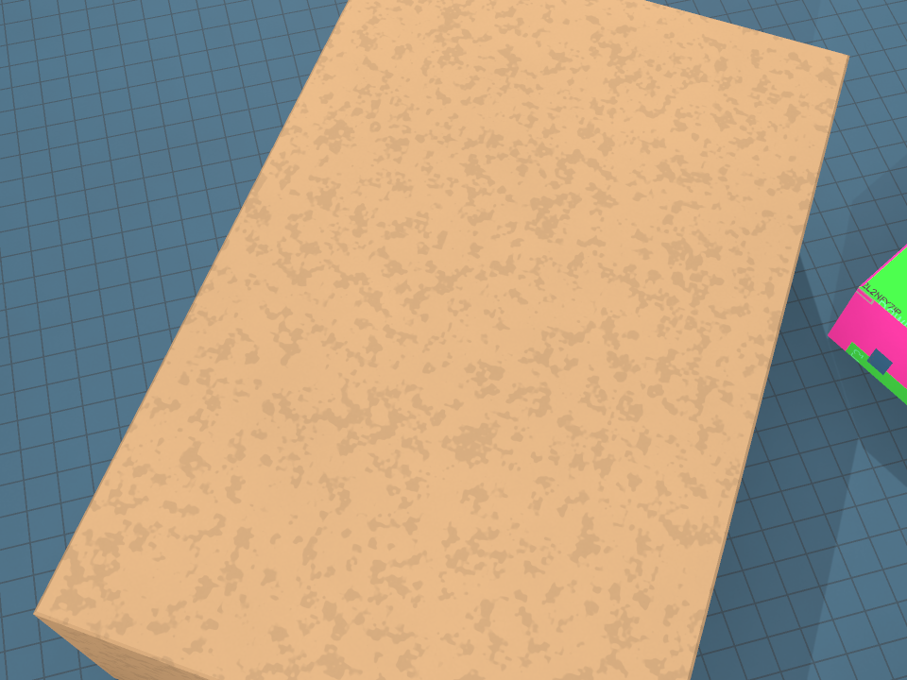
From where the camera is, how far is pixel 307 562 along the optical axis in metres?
0.30

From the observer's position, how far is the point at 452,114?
14.33 inches

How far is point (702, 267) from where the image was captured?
0.34 meters

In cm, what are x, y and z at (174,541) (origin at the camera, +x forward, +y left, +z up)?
(30.2, 7.1, -5.2)

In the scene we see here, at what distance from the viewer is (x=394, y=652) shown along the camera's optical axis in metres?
0.29

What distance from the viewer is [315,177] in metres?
0.35

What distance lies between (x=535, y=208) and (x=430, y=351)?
0.185 ft

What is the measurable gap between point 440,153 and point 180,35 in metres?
0.18

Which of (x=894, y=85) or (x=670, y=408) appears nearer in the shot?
(x=670, y=408)

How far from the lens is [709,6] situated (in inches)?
19.46

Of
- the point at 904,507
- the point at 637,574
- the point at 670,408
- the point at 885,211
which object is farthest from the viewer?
the point at 885,211

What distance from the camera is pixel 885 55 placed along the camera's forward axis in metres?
0.48

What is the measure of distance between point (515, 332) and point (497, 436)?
3.2 centimetres

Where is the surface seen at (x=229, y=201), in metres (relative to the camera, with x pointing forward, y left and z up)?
(0.448, 0.085, 0.052)

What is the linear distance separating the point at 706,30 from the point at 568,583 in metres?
0.19

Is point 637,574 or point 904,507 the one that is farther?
point 904,507

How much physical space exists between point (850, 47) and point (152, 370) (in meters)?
0.31

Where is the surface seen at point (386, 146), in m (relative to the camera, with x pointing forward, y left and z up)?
(0.358, 0.020, 0.058)

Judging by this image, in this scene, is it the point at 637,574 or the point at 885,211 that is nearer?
the point at 637,574

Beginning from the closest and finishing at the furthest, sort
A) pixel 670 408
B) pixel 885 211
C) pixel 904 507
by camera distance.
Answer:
pixel 670 408
pixel 904 507
pixel 885 211

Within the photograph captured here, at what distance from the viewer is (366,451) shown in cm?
31.4

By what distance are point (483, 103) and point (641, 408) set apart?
0.11m

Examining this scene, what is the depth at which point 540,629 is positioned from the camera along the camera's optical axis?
293 mm
